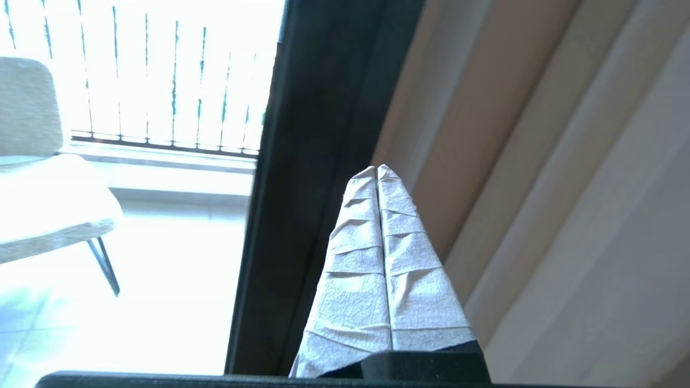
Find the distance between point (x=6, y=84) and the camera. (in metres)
about 1.254 metres

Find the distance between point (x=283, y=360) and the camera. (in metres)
about 0.591 metres

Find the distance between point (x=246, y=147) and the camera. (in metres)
about 2.091 metres

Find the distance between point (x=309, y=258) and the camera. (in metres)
about 0.487 metres

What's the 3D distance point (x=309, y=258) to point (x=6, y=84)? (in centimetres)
about 150.6 centimetres

